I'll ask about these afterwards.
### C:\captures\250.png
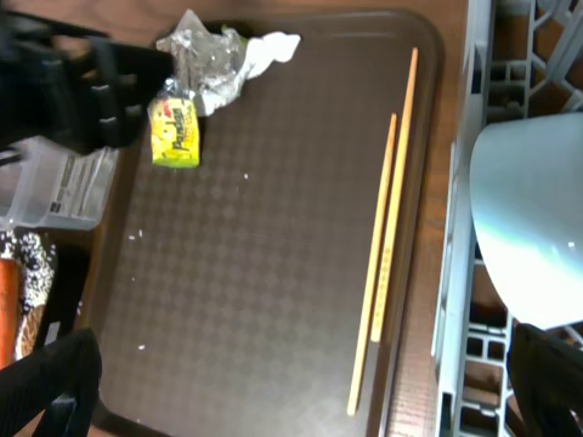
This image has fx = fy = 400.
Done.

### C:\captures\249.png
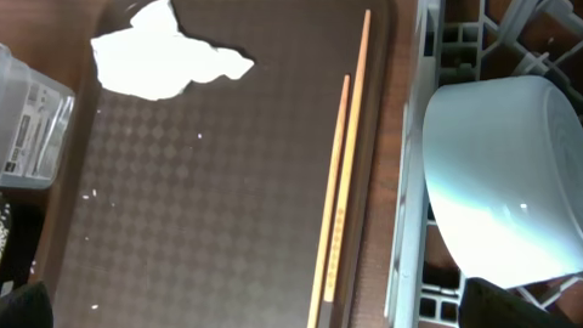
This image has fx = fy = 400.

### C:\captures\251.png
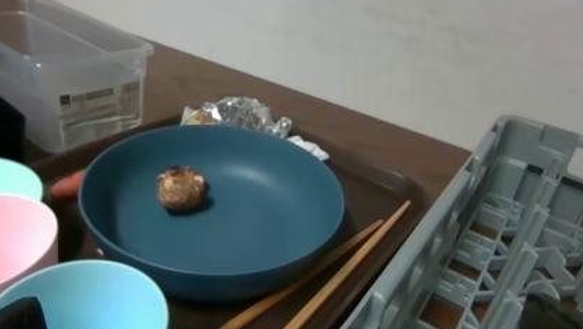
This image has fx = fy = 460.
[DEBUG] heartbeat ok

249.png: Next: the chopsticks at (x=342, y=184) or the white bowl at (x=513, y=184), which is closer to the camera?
The white bowl.
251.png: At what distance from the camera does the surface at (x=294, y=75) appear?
70.9 centimeters.
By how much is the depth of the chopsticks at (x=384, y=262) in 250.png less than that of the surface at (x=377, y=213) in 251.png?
13.4 centimeters.
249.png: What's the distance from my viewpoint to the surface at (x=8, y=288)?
37.4 centimeters.
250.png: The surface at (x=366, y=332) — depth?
30.6 centimeters.
